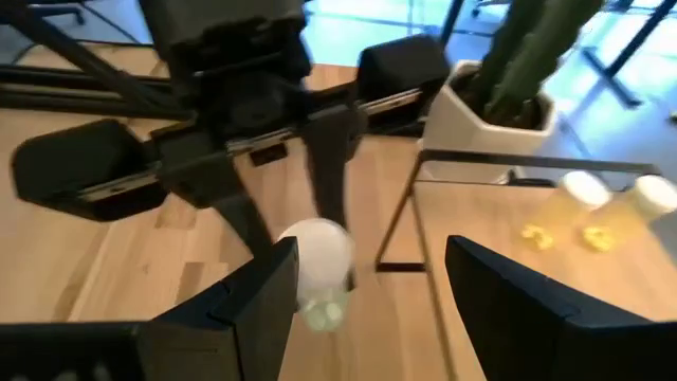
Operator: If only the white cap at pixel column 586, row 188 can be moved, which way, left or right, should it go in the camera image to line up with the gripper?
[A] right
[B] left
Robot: [B]
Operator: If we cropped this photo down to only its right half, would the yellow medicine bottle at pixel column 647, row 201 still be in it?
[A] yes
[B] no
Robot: [A]
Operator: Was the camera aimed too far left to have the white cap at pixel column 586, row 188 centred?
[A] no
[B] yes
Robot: [B]
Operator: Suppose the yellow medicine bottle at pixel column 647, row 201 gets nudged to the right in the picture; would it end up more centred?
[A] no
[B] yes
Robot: [A]
